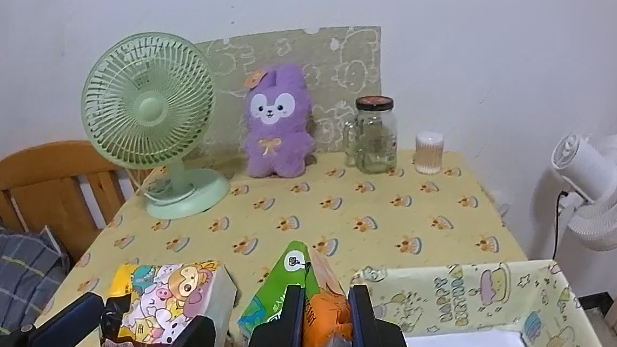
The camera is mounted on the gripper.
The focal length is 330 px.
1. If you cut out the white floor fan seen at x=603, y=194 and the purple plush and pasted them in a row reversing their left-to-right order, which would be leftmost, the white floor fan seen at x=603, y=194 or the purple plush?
the white floor fan
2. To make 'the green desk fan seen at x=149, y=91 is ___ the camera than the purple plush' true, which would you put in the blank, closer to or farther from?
closer to
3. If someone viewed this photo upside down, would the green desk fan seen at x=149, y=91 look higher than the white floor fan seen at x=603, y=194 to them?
no
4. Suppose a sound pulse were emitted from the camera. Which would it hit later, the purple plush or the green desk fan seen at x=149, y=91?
the purple plush
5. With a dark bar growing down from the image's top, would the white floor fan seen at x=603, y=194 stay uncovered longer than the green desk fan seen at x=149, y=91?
yes
